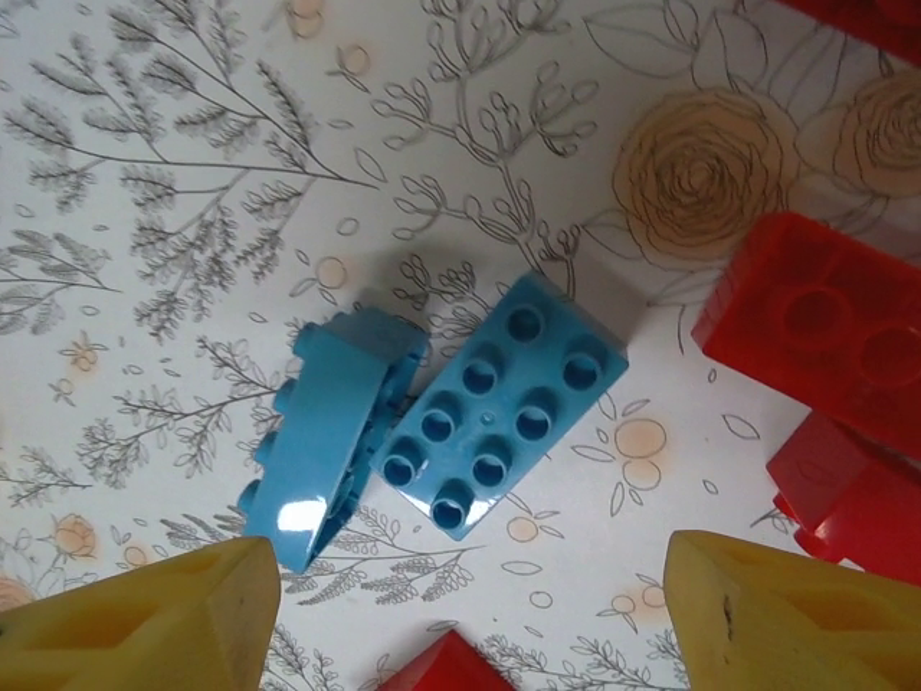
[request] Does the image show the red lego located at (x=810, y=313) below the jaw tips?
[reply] no
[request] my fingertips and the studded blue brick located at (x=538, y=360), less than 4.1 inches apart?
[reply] yes
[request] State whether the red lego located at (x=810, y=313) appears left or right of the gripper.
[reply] right
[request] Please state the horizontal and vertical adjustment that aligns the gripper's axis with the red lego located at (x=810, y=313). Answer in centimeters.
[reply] 6.8 right, 3.1 up
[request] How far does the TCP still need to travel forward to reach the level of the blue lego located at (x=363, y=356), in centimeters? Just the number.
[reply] 4.2
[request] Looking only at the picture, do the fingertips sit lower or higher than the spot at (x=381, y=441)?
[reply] lower
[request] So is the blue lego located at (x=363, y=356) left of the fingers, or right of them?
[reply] left
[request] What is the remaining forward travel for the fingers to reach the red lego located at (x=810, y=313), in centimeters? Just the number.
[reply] 3.3
